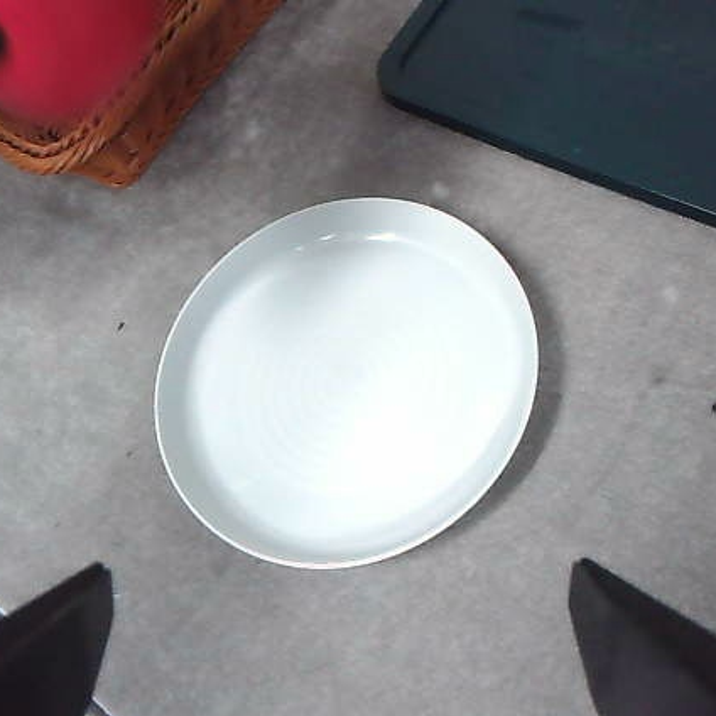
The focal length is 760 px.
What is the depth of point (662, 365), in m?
0.329
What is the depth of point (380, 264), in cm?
38.4
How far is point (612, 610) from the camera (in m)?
0.104
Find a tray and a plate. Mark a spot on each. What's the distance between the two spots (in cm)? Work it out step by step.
Tray: at (667, 103), depth ≈ 36.9 cm
Plate: at (345, 382), depth ≈ 36.8 cm
Offset in the image plane ≈ 20.5 cm
Depth offset = 36.9 - 36.8 = 0.1 cm
Total distance = √(offset in the image plane² + depth offset²) = √(20.5² + 0.1²) = 20.5 cm
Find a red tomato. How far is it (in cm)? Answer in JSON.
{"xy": [75, 53], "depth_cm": 23.9}
